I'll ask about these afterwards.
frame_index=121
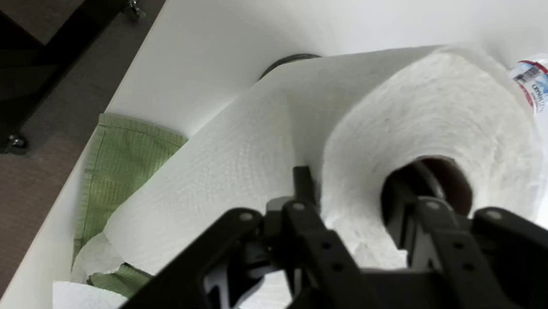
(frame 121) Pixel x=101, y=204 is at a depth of 42.3 cm.
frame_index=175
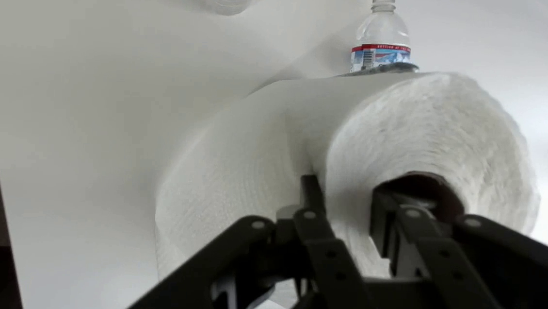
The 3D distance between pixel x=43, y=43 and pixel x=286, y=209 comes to 37.9 cm.
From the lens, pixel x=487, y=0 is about 44.5 cm away.
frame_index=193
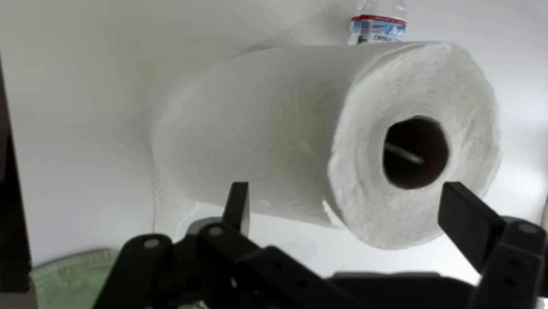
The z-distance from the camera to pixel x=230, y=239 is 11.0 cm.
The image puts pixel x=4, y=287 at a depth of 115.3 cm.
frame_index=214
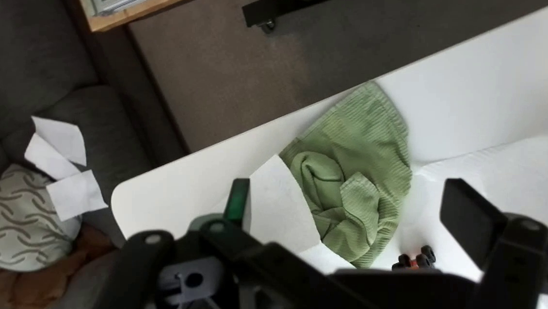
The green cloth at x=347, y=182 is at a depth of 54.7 cm.
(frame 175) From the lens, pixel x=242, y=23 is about 41.4 cm away.
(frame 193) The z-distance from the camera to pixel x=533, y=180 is 58.4 cm.
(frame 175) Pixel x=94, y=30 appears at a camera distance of 38.7 cm.
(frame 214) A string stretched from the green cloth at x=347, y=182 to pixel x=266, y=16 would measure 92.4 cm.
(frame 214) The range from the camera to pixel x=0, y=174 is 146.2 cm.
